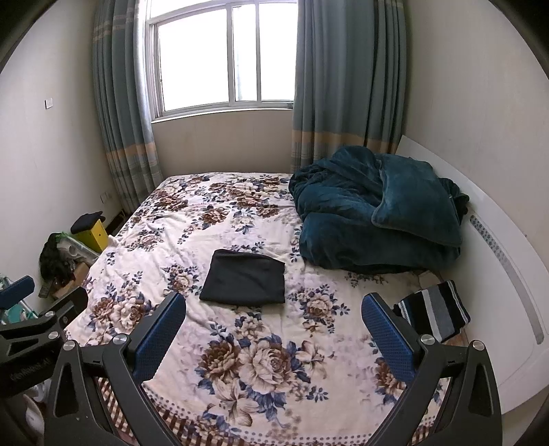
Which one is more in the foreground, the floral bed at pixel column 178, row 236 or the crumpled teal blanket at pixel column 377, row 209?
Answer:
the crumpled teal blanket
Report the depth value at the striped folded garment at pixel column 432, row 310. (Unit: centimetres)
Answer:
roughly 55.4 centimeters
Which is closer: the point at column 396, row 208, the dark garment at pixel column 244, row 279?
Answer:
the point at column 396, row 208
Checking: how far is the point at column 342, row 75 from my camera right now (centimetres)?
Answer:
roughly 106.1 centimeters
